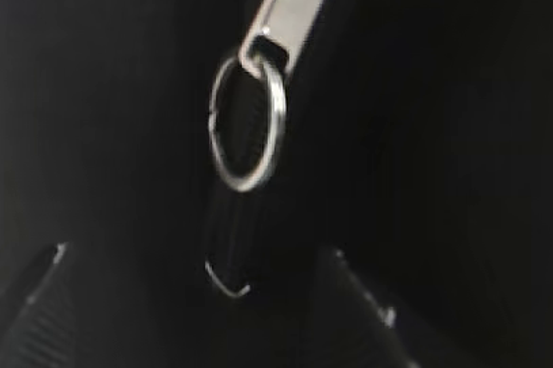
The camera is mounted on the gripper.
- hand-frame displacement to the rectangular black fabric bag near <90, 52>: Left 2.2 cm, up 3.6 cm, forward 3.2 cm
